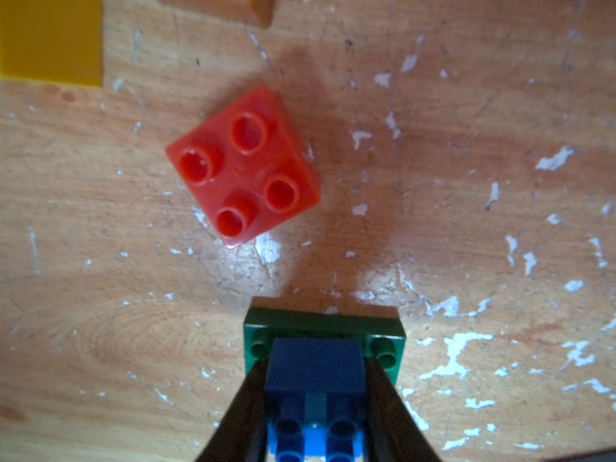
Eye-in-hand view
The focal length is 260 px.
Along the camera's viewing axis, the red brick seen at (245, 165) is 6.9 centimeters out.
The spot at pixel (132, 387) and the spot at pixel (431, 124) differ in depth, and the closer of them is the spot at pixel (431, 124).
The camera sees the spot at pixel (167, 396) at a depth of 13.5 centimeters.
The spot at pixel (492, 226) sits 9.1 centimeters from the camera.
Comparing the spot at pixel (280, 435) with the spot at pixel (153, 394), the nearer to the camera is the spot at pixel (280, 435).
